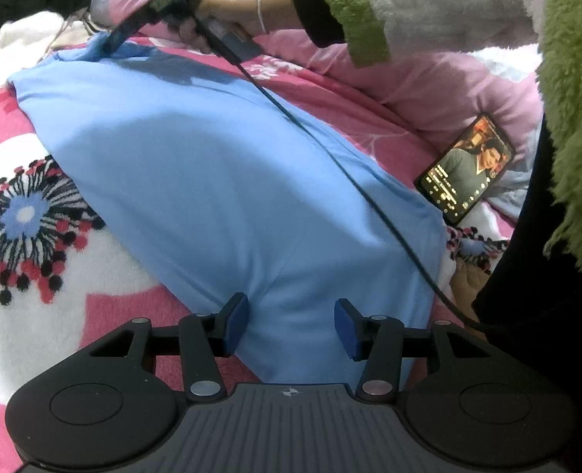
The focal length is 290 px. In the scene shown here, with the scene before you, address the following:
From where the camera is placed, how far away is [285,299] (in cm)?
16.1

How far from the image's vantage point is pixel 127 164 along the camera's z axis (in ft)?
0.606

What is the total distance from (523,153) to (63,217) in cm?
51.1

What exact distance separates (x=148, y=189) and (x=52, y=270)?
8.4 centimetres

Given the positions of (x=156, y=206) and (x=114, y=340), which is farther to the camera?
(x=156, y=206)

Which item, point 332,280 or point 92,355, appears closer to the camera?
point 92,355

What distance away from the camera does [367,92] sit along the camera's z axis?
37.6cm

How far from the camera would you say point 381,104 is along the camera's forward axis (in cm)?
38.0

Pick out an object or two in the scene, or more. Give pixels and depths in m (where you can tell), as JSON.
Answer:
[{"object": "phone", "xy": [465, 167], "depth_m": 0.311}, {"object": "pink flowered blanket", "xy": [30, 229]}, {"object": "blue shirt", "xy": [228, 183], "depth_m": 0.198}]

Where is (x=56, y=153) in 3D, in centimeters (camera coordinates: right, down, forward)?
(-19.1, -6.8, 17.3)

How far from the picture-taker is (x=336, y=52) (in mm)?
348

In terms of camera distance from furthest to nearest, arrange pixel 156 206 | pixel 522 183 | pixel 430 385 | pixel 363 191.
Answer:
1. pixel 522 183
2. pixel 363 191
3. pixel 156 206
4. pixel 430 385

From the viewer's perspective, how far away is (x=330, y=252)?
0.609ft

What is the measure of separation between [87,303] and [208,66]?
0.313 metres

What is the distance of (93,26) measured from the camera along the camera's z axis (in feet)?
1.277

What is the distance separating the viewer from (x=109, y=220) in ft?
0.518

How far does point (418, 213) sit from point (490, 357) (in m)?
0.197

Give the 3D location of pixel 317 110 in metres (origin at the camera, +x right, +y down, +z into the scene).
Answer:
(0.032, -0.154, 0.332)
